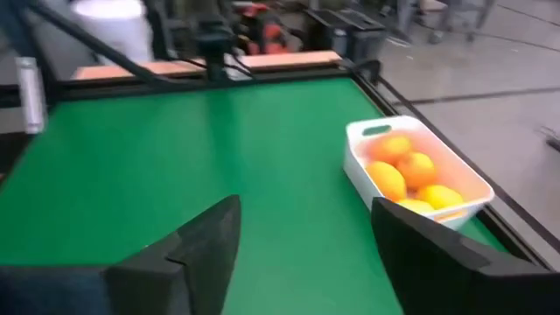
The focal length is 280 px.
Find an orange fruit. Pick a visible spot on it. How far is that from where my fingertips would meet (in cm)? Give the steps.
Where the fingertips would meet: pixel (308, 207), depth ≈ 10.9 cm
Orange fruit: pixel (386, 176), depth ≈ 42.0 cm
Ahead = object depth - fingertip depth = 42.0 - 10.9 = 31.1 cm
Right of the fingertips ≈ 14.5 cm
Down from the fingertips ≈ 0.7 cm
Total distance = sqrt(ahead^2 + right^2 + down^2) = sqrt(31.1^2 + 14.5^2 + 0.7^2) = 34.3 cm
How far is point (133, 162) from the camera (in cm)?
49.5
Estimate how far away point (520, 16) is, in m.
4.05
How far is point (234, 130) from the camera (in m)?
0.58
